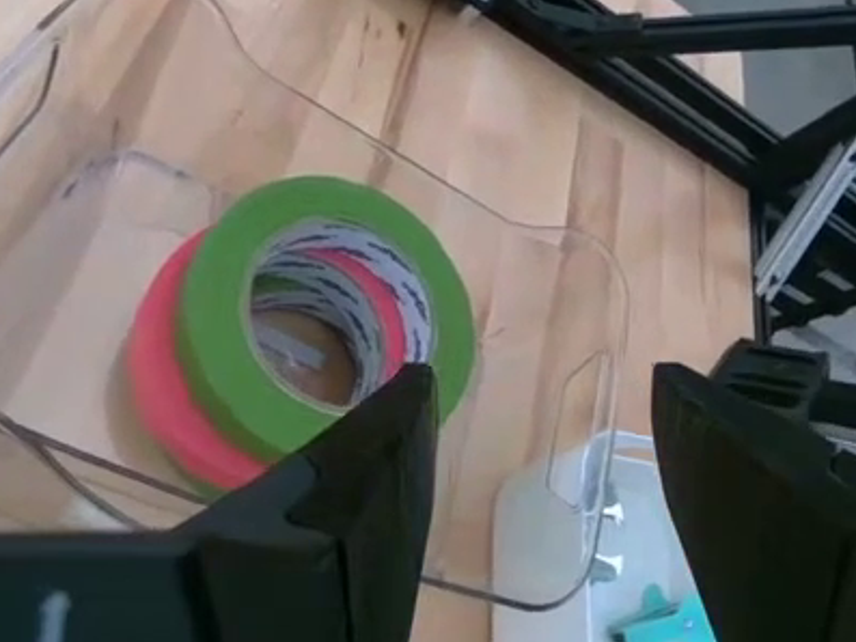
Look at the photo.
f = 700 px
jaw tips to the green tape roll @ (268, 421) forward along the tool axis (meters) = 0.117
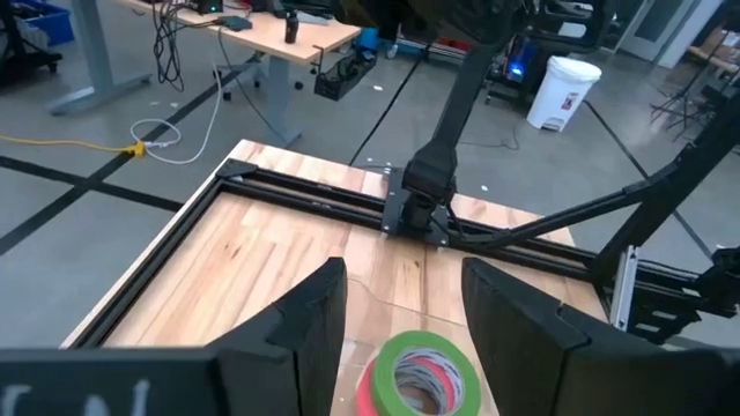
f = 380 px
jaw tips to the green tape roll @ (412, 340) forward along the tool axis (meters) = 0.268
